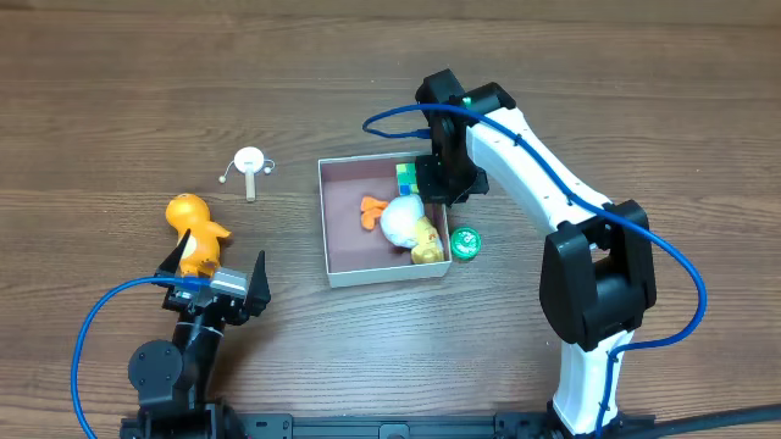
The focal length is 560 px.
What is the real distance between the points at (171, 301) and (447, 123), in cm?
39.1
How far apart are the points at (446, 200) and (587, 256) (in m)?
0.334
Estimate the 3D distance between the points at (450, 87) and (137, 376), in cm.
49.5
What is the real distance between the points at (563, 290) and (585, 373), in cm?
13.8
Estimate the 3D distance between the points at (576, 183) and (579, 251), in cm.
8.2
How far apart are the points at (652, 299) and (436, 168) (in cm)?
34.5
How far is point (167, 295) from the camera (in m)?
0.667
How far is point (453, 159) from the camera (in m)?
0.719
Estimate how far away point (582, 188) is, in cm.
53.1
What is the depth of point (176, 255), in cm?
69.3
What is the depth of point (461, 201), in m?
0.820
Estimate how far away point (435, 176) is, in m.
0.793
